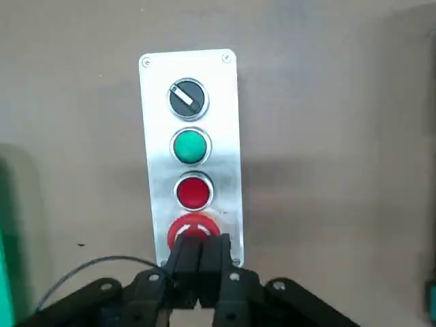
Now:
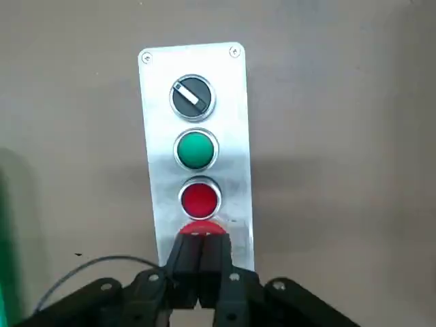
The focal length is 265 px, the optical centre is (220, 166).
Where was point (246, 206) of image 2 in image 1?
[236, 200]
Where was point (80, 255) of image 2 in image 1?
[82, 245]
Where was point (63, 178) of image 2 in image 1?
[66, 174]
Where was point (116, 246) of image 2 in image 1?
[115, 239]
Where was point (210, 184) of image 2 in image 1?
[203, 178]
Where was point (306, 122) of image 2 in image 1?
[295, 123]
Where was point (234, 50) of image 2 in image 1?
[226, 56]
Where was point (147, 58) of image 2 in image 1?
[147, 62]
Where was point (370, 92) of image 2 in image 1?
[355, 95]
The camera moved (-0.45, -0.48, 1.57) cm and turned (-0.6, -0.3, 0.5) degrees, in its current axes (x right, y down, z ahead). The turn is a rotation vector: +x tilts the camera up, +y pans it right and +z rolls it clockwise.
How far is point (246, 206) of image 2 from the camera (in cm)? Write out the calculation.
Match in image 1: (236, 200)
Lens distortion: small
Corrected for the turn = (236, 200) rotated by (0.6, 0.3, -0.5) degrees = (238, 197)
Parallax in y = 197 - 206 = -9 px, too small to triangulate
Depth ≈ 18.6 cm
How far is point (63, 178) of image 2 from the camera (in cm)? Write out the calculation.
Match in image 1: (66, 174)
Lens distortion: small
Corrected for the turn = (66, 174) rotated by (0.6, 0.3, -0.5) degrees = (68, 173)
Parallax in x = 68 - 63 = 5 px, too small to triangulate
Depth ≈ 25.6 cm
